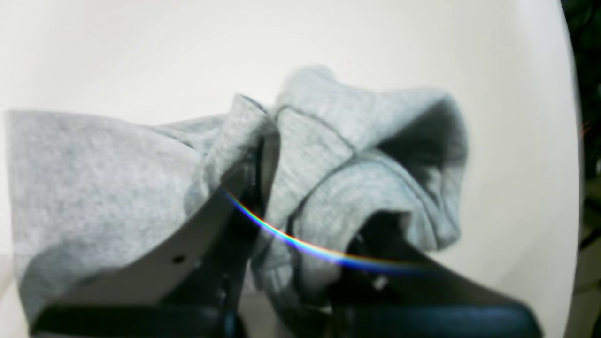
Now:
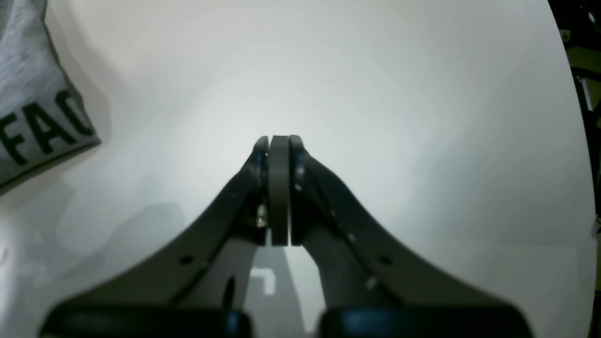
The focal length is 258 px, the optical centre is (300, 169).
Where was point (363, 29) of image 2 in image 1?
[466, 166]
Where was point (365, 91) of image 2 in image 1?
[459, 215]
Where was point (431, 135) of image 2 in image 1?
[492, 261]
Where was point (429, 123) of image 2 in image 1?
[493, 251]
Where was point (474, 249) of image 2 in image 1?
out of view
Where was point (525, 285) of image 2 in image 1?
out of view
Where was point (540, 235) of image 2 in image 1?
out of view
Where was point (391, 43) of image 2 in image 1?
[481, 182]
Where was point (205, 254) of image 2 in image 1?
on the gripper
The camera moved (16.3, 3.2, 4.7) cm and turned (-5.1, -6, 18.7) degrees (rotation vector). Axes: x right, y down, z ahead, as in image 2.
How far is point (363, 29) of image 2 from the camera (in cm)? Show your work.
Same point in image 1: (466, 166)
Lens distortion: small
With the camera's turn undone = (466, 166) rotated by (5.1, 6, -18.7) degrees = (495, 79)
Disparity in x = 495 - 363 = 132 px
Pixels from centre = 495 - 300 = 195 px
Depth = (focal length * move right - pixels from centre * move ahead) / disparity = (258 * 16.3 - 195 * 4.7) / 132 = (4205.4 - 916.5) / 132 = 3288.9 / 132 = 24.9 cm
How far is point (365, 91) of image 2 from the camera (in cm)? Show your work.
Same point in image 1: (459, 215)
Lens distortion: small
With the camera's turn undone = (459, 215) rotated by (5.1, 6, -18.7) degrees = (501, 133)
Disparity in x = 501 - 365 = 136 px
Pixels from centre = 501 - 300 = 201 px
Depth = (focal length * move right - pixels from centre * move ahead) / disparity = (258 * 16.3 - 201 * 4.7) / 136 = (4205.4 - 944.7) / 136 = 3260.7 / 136 = 24.0 cm
